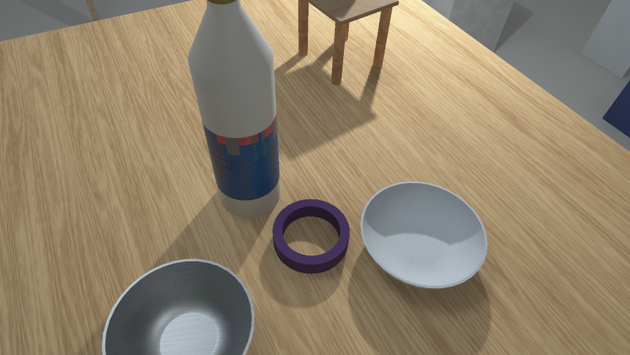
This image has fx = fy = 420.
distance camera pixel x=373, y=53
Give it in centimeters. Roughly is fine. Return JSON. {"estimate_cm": 86}
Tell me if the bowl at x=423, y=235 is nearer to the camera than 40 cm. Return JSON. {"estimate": false}
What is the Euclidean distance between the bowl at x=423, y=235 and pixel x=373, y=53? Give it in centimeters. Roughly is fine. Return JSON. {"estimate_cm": 44}
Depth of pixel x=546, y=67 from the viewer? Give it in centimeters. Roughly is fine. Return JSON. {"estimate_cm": 224}
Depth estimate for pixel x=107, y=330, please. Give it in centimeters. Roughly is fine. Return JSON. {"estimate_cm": 44}
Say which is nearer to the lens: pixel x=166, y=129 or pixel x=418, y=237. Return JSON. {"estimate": "pixel x=418, y=237"}
